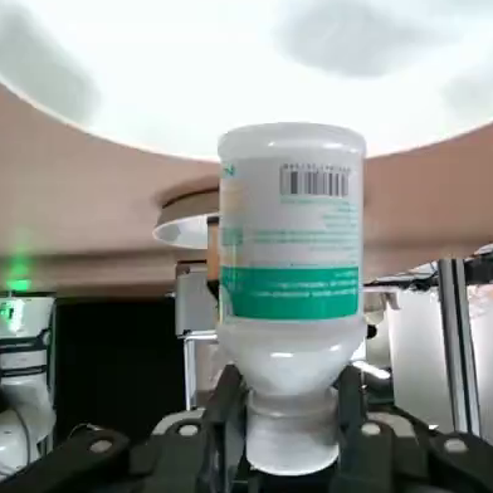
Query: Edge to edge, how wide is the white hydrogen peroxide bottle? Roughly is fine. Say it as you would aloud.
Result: four centimetres
